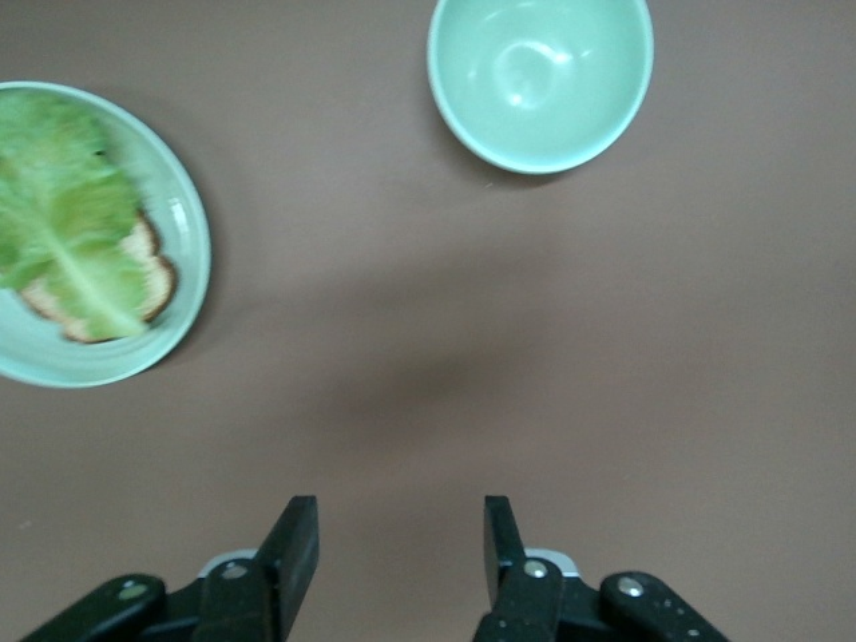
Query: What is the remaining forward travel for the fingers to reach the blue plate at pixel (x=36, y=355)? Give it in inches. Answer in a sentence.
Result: To be level with the blue plate at pixel (x=36, y=355), the gripper must still advance 8.1 inches.
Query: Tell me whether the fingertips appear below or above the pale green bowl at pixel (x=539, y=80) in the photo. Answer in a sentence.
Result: In the photo, the fingertips are below the pale green bowl at pixel (x=539, y=80).
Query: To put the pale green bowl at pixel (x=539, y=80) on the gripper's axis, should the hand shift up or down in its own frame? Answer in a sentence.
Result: To aim directly at the pale green bowl at pixel (x=539, y=80), the end effector must shift, in its own frame, up.
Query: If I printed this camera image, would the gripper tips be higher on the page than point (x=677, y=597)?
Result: Yes.
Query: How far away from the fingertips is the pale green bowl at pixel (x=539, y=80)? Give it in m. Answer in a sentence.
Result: Measured from the fingertips, the pale green bowl at pixel (x=539, y=80) is 0.307 metres away.
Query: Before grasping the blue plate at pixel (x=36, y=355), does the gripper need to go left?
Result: yes
